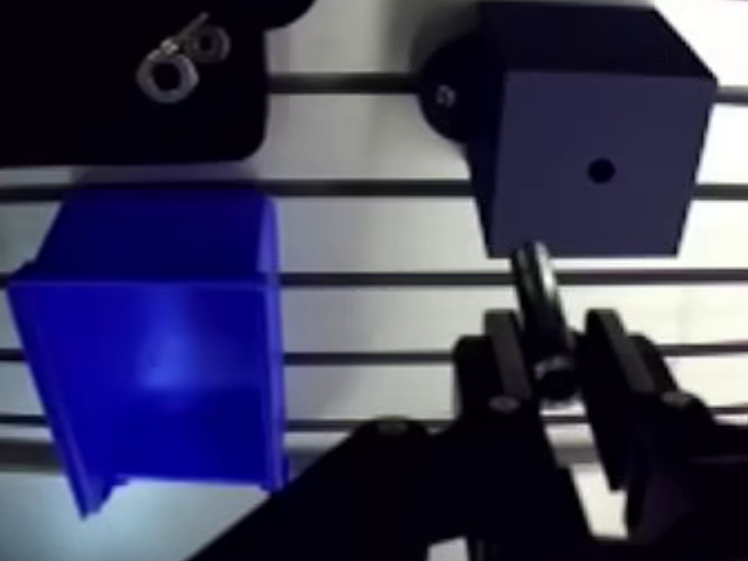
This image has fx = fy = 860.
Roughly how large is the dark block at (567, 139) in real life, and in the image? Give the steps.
True span ≈ 9.6 cm
Edges: (567, 5), (567, 257)
Apparent span = 257 - 5 = 252 px
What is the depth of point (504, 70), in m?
0.269
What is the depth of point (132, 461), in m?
0.426
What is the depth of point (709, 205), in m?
0.386
